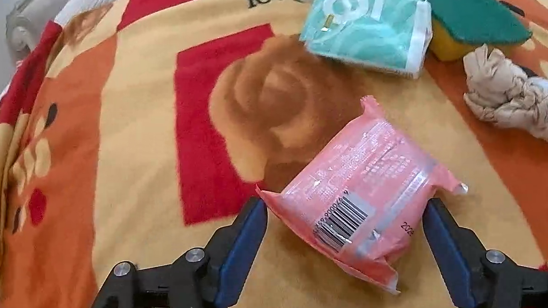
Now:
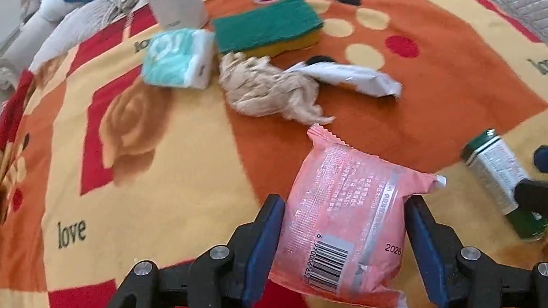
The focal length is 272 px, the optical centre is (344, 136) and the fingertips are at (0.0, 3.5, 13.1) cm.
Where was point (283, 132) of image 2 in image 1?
[531, 150]
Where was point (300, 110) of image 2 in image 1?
out of view
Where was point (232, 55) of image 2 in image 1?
[486, 50]
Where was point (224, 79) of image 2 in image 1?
[482, 79]
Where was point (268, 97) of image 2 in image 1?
[534, 112]
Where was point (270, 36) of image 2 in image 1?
[498, 35]
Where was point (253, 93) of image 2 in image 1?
[519, 103]
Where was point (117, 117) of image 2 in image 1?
[249, 96]
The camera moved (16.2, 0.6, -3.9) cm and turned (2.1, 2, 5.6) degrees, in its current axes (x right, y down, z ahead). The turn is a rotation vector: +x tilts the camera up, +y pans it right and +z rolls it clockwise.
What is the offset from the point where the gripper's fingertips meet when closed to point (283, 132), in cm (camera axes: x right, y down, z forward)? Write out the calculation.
Same point in image 1: (531, 150)
Lens distortion: too large to triangulate
Depth by eye ≈ 19.1 cm
Right of the camera = (x - centre x) · depth / focal length = (283 - 344) · 19.1 / 272 = -4.3 cm
Down from the camera = (y - centre y) · depth / focal length = (132 - 136) · 19.1 / 272 = -0.3 cm
Offset = (right, down, depth) - fingertips = (-4.3, -0.3, 19.1) - (0.0, 3.5, 13.1) = (-4.3, -3.8, 6.0) cm
Between the fingers? no
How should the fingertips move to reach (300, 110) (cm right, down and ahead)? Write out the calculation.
Same point in image 1: out of view, so can't triangulate
Depth by eye ≈ 18.0 cm
Right of the camera = (x - centre x) · depth / focal length = (300 - 344) · 18.0 / 272 = -2.9 cm
Down from the camera = (y - centre y) · depth / focal length = (110 - 136) · 18.0 / 272 = -1.7 cm
Offset = (right, down, depth) - fingertips = (-2.9, -1.7, 18.0) - (0.0, 3.5, 13.1) = (-2.9, -5.2, 4.9) cm
Between the fingers? no
